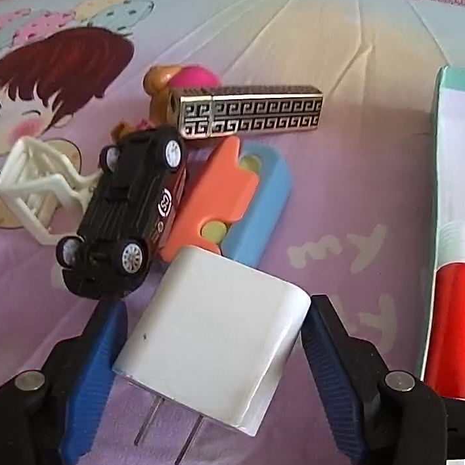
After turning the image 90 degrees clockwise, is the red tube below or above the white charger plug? below
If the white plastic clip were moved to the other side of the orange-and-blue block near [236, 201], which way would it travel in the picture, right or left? right
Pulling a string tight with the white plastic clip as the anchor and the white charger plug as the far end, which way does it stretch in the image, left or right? right
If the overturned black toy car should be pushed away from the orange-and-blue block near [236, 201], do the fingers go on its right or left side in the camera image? right
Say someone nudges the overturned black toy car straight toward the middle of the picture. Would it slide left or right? right
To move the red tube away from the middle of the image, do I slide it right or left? right
